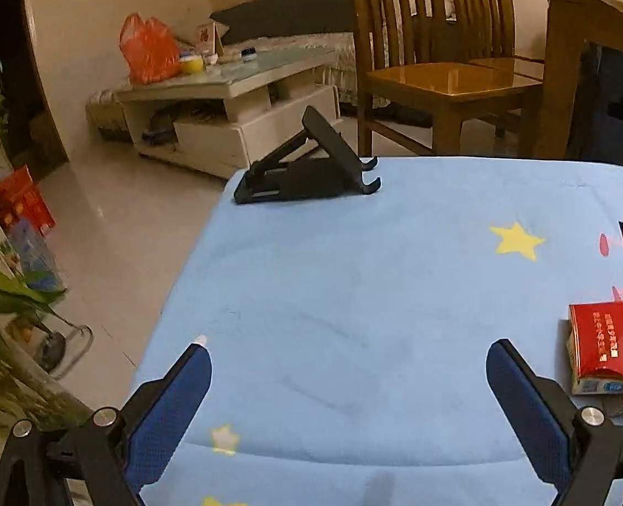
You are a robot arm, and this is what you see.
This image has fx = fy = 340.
* **camera-to-pixel <324, 132> distance (millimeters):** 313
* **camera-to-pixel <454, 495> distance (millimeters):** 119
* **camera-to-pixel <64, 164> distance (millimeters):** 2319
